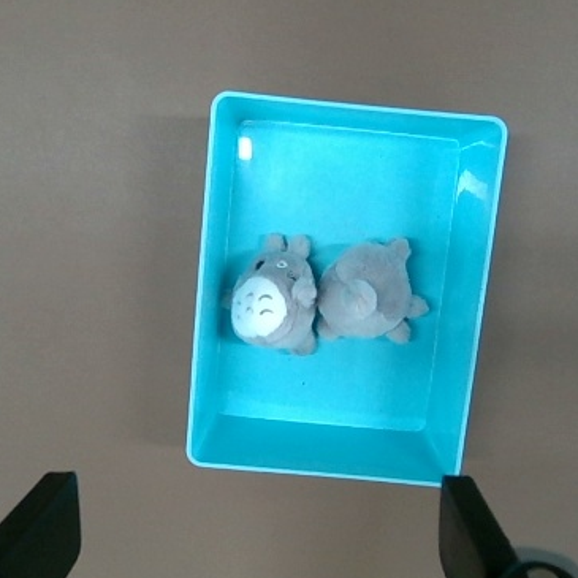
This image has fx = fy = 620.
Input: To aim straight at the plush toy located at <365, 300>, how far up or down in the tool frame should the gripper travel, in centimetres?
Output: 1.3 cm up
Input: Where is the plush toy located at <365, 300> left-right relative to the gripper fingers, and how far, in centimetres?
Output: 6.6 cm to the right
Input: Project the fingertip-to-plush toy located at <365, 300> vector onto the approach axis: how long is it, in centimetres?
Output: 35.8 cm
